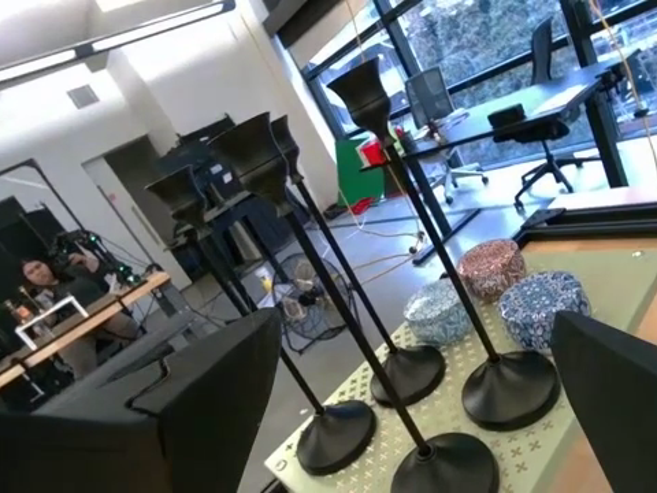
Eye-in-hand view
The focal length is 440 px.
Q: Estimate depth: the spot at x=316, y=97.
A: That's 4.81 meters.
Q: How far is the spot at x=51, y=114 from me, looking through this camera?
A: Somewhere near 4.69 meters.
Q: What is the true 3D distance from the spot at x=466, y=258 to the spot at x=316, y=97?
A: Somewhere around 4.67 meters.
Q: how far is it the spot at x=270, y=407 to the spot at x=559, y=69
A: About 3.07 meters apart.
